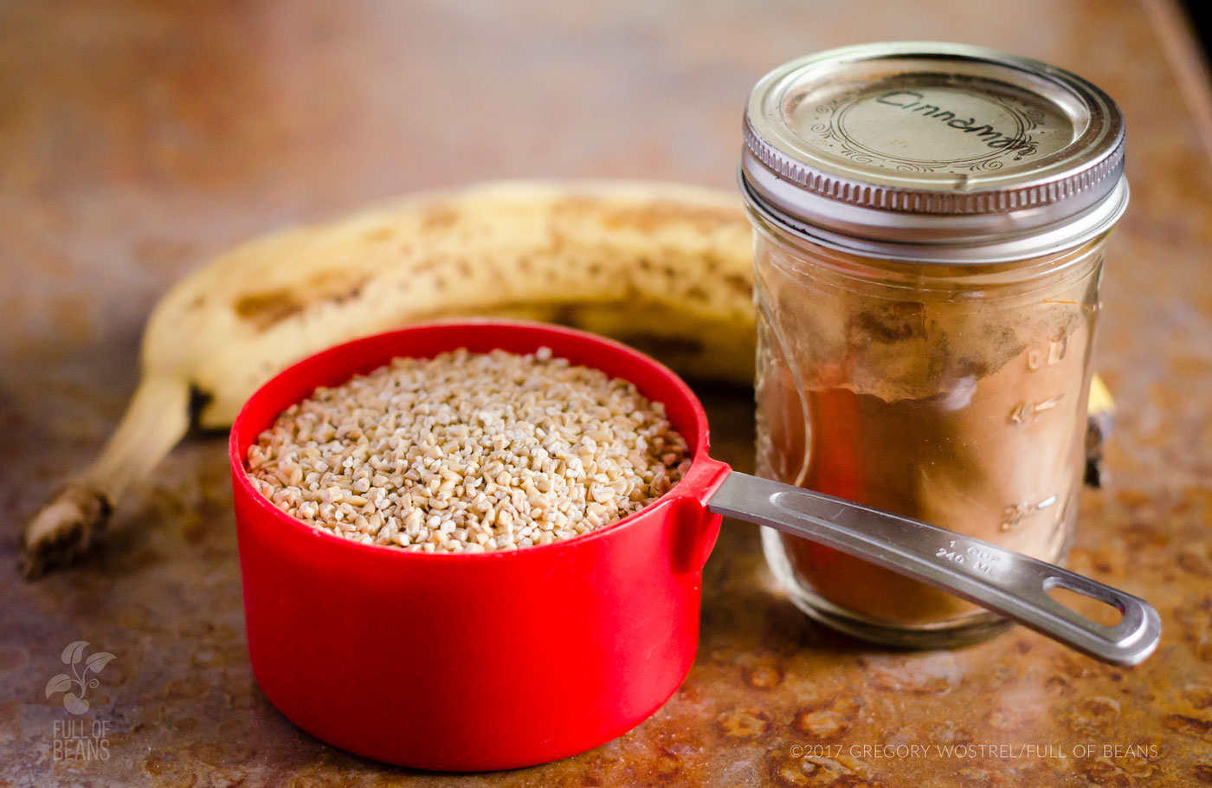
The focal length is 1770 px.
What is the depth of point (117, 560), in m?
0.388
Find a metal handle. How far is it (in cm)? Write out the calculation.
Pixel: (948, 566)
Edge pixels: (723, 482), (1155, 639)
Size in pixels = √((1155 − 723)² + (639 − 482)²) = 460 px
Real size ≈ 8.0 cm
Depth = focal length × real size / size in pixels = 1770 × 8.0 / 460 = 30.8 cm
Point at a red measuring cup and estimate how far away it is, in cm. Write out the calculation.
Pixel: (557, 597)
Edge pixels: (244, 597), (1145, 603)
Size in pixels = √((1145 − 244)² + (603 − 597)²) = 901 px
Real size ≈ 16.3 cm
Depth = focal length × real size / size in pixels = 1770 × 16.3 / 901 = 32.0 cm
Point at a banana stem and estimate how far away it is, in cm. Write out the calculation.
Pixel: (106, 475)
Edge pixels: (23, 572), (185, 384)
Size in pixels = √((185 − 23)² + (572 − 384)²) = 248 px
Real size ≈ 5.5 cm
Depth = focal length × real size / size in pixels = 1770 × 5.5 / 248 = 39.3 cm
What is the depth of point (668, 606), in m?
0.332
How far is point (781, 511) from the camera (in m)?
0.319
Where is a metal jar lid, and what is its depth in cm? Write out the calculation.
Pixel: (933, 151)
Edge pixels: (748, 141), (1123, 166)
Size in pixels = √((1123 − 748)² + (166 − 141)²) = 376 px
Real size ≈ 7.0 cm
Depth = focal length × real size / size in pixels = 1770 × 7.0 / 376 = 33.0 cm
